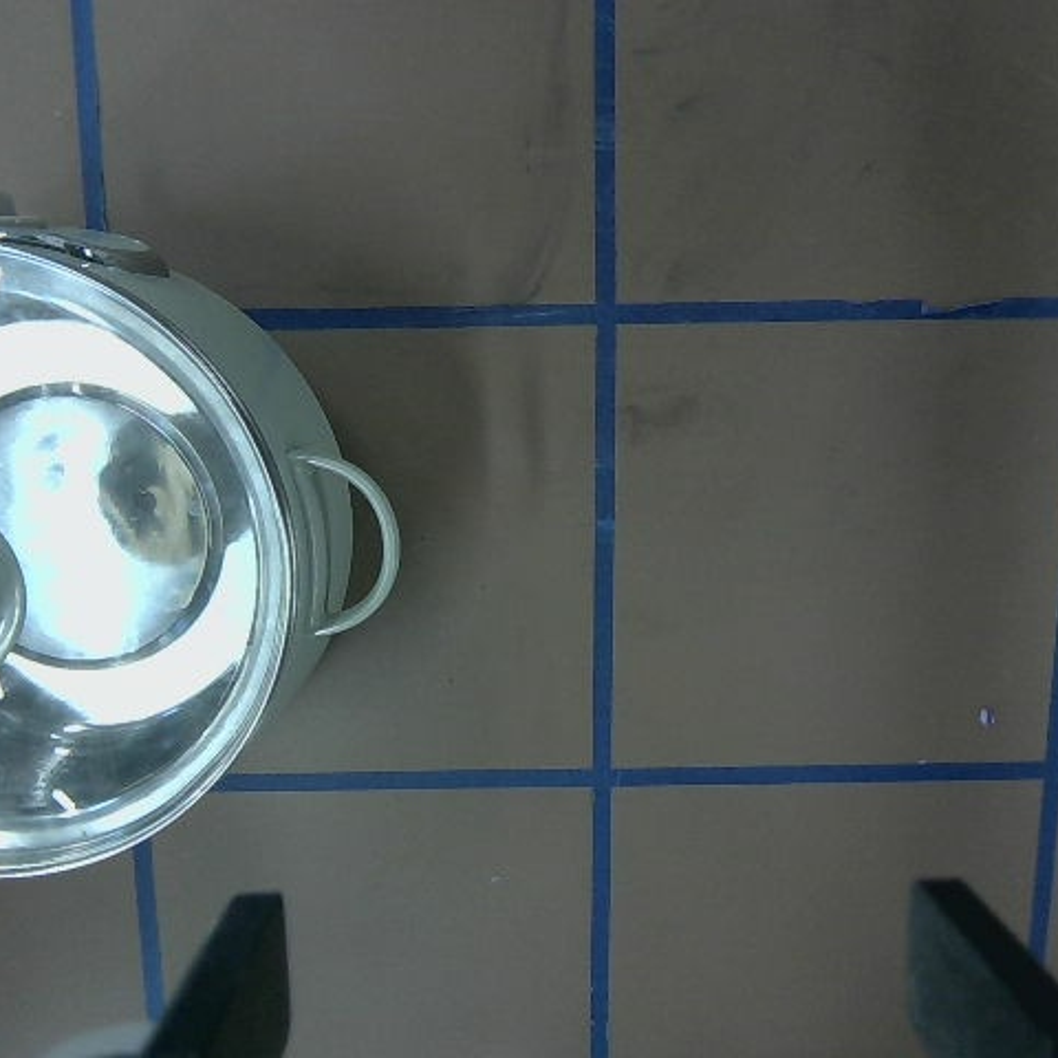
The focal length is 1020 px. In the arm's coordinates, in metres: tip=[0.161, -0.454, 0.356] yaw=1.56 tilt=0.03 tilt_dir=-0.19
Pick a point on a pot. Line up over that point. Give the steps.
Pot: pixel (80, 501)
Where the gripper would land: (544, 558)
Error right in the picture ≈ -0.195 m
Error up in the picture ≈ 0.040 m
Picture right, in the arm's axes = (cos(yaw), sin(yaw)) = (cos(1.56), sin(1.56)) = (0.011, 1.000)
Picture up, in the arm's axes = (-sin(yaw), cos(yaw)) = (-1.000, 0.011)
Move = error right * picture right + error up * picture up = -0.195 * (0.011, 1.000) + 0.040 * (-1.000, 0.011) = (-0.042, -0.195) m
New position = tip + move = (0.161, -0.454) + (-0.042, -0.195) = (0.119, -0.649) m
Length of the move = sqrt((-0.042)^2 + (-0.195)^2) = 0.199 m
Lined up already (within 0.02 m)? 0.199 >= 0.02, so no
